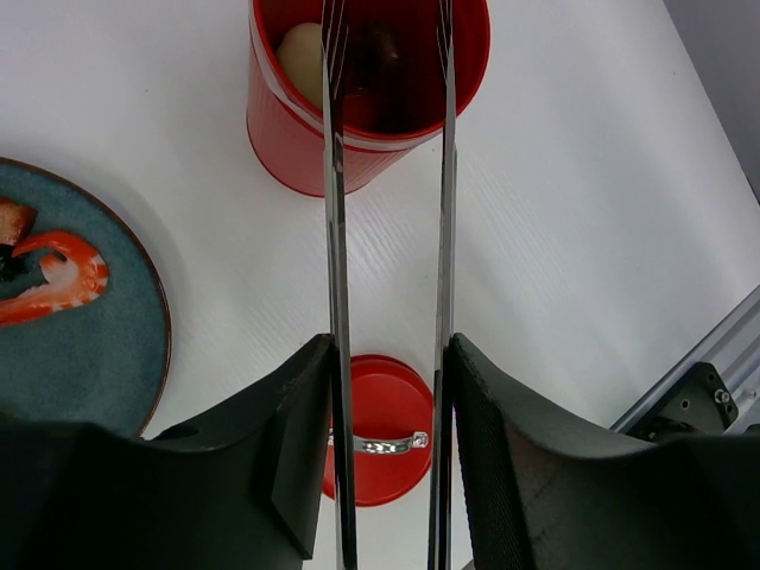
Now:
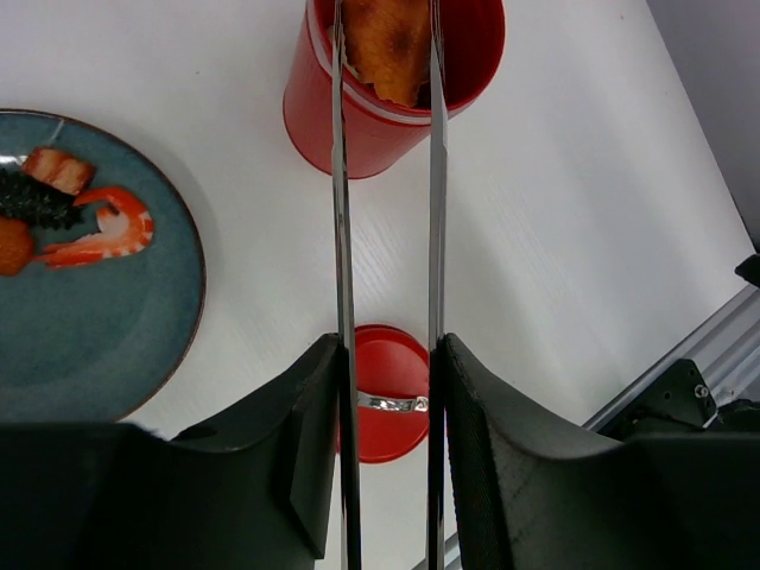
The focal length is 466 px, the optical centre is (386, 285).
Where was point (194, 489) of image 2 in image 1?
on the gripper
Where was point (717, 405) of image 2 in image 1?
[739, 409]
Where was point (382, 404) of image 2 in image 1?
[377, 447]
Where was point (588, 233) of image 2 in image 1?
[593, 235]
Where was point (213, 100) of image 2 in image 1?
[166, 120]
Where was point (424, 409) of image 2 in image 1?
[423, 444]
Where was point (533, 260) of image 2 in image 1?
[535, 270]
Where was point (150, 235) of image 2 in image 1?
[104, 281]
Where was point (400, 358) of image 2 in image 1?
[395, 393]
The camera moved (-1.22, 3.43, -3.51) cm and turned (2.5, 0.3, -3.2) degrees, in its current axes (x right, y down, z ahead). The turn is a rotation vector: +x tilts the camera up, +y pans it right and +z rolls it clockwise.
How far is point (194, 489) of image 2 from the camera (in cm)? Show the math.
Match in image 1: it moves with the camera, so can't triangulate
Estimated depth ~ 4.8 cm
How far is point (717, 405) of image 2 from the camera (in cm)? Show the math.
Match in image 1: (739, 409)
Lens distortion: small
Corrected for the turn = (739, 409) rotated by (-2.5, -0.3, 3.2) degrees = (732, 450)
Shift in y = 450 - 405 = 45 px
Pixels from centre = 450 - 285 = 165 px
Depth = (focal length * move down - pixels from centre * move ahead) / shift = (466 * 3.43 - 165 * (-3.51)) / 45 = (1598.38 - (-579.15)) / 45 = 2177.53 / 45 = 48.4 cm
